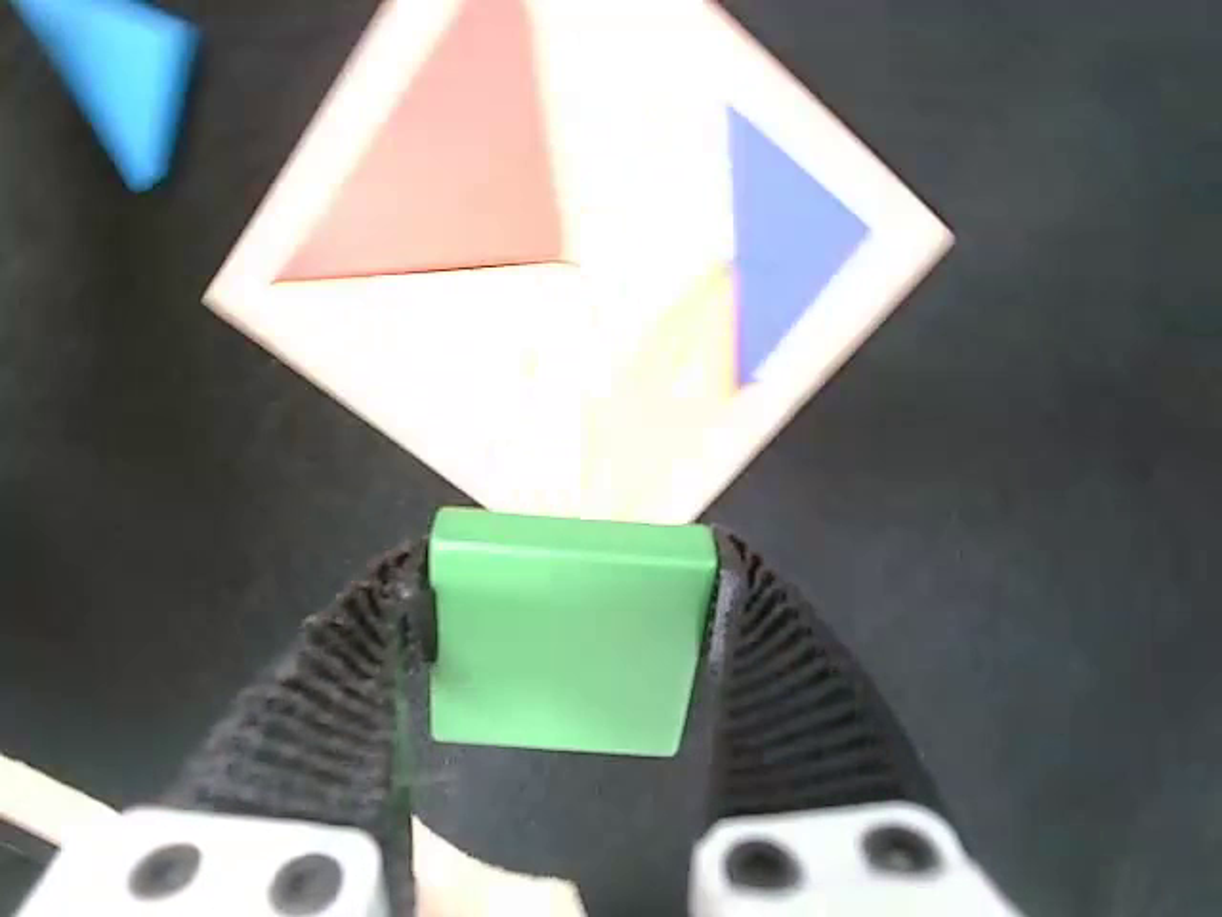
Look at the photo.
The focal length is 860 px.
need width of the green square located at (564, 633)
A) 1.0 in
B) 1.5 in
B
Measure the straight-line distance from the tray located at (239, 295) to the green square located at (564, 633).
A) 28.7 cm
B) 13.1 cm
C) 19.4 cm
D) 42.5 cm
B
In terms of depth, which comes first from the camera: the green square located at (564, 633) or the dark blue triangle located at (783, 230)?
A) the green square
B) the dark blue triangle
A
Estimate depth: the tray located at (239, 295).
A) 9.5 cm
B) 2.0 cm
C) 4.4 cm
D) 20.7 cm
D
